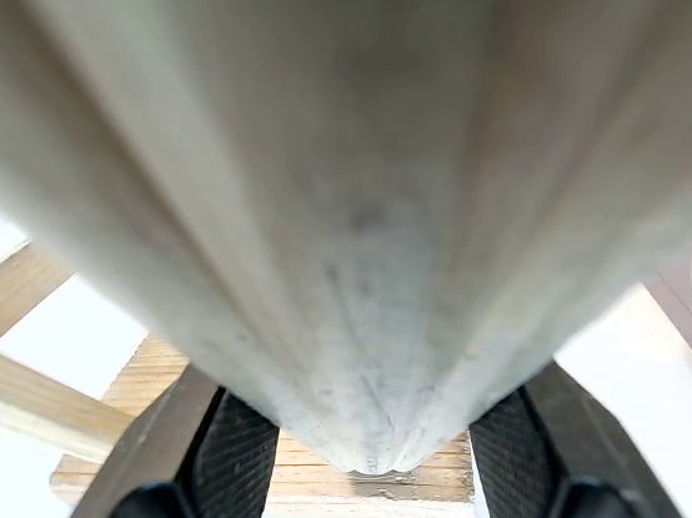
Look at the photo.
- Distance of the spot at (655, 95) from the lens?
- Around 0.03 meters.
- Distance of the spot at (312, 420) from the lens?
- Around 0.07 meters.
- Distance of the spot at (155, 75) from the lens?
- Around 0.03 meters.
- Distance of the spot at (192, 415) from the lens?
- Around 0.06 meters.
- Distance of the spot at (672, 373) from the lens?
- Around 0.22 meters.
